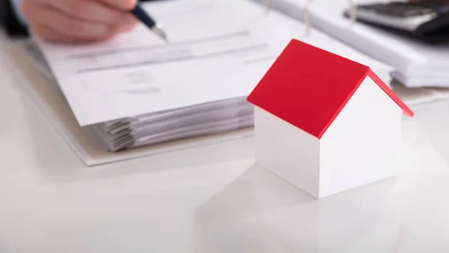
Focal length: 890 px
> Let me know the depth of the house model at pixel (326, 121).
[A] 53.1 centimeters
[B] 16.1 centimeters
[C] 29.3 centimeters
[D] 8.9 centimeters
A
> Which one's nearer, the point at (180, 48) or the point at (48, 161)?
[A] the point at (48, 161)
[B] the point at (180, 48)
A
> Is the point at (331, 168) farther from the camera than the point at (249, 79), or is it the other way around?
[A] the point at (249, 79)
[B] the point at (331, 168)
A
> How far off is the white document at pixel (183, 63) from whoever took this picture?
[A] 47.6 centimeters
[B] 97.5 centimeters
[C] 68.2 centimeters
C
